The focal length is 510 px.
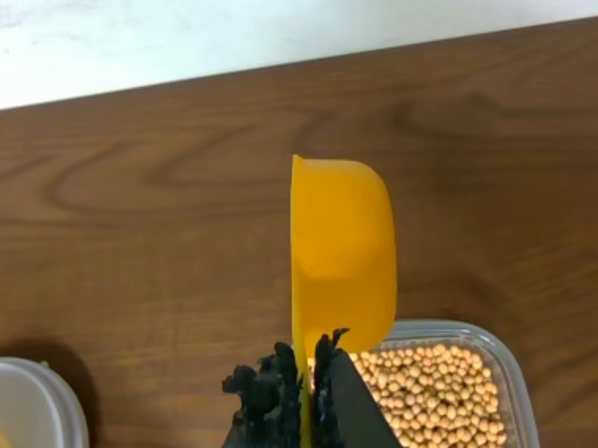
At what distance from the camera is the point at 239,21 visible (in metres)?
0.450

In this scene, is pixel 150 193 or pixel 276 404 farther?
pixel 150 193

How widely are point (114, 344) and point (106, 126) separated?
8.47 inches

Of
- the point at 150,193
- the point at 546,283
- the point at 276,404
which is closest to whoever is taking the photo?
the point at 276,404

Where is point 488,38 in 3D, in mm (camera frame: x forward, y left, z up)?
(500, -186, 183)

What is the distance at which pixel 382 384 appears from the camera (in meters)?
0.347

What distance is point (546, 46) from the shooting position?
491 millimetres

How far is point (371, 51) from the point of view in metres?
0.506

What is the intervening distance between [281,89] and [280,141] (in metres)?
0.059

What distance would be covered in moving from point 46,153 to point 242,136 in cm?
19.6

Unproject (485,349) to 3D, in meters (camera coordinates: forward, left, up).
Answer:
(0.327, -0.117, -0.079)

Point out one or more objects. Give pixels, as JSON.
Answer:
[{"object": "bright yellow scoop", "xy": [341, 251]}]

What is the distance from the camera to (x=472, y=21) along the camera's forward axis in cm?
48.6

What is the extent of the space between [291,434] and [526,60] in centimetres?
50.7

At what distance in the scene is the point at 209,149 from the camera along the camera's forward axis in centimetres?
48.2

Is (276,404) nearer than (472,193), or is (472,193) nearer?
(276,404)

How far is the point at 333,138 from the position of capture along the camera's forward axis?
0.474 meters

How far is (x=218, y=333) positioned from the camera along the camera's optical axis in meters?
0.417
